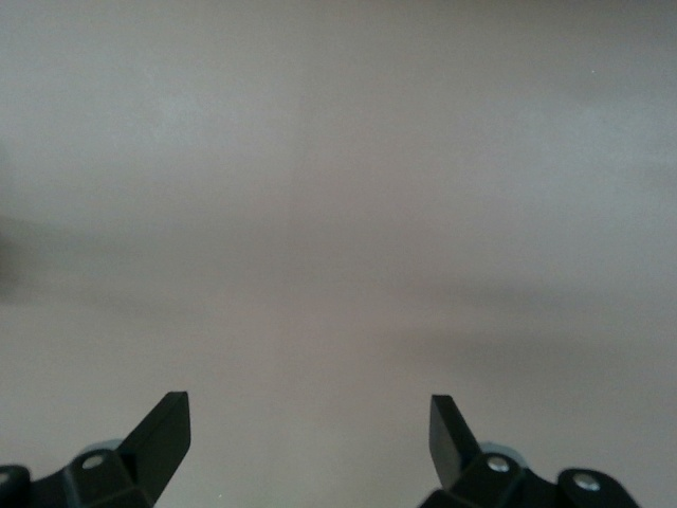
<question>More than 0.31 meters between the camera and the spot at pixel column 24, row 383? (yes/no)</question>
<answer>Yes.</answer>
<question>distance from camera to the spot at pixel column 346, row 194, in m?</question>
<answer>0.526</answer>
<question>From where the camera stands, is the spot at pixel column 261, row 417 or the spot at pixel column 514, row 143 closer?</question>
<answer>spot at pixel column 514, row 143</answer>
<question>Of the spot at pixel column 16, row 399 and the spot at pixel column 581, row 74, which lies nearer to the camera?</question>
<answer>spot at pixel column 581, row 74</answer>
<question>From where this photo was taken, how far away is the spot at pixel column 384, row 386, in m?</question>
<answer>0.570</answer>
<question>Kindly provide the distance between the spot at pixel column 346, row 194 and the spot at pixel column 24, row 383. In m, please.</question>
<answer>0.539</answer>
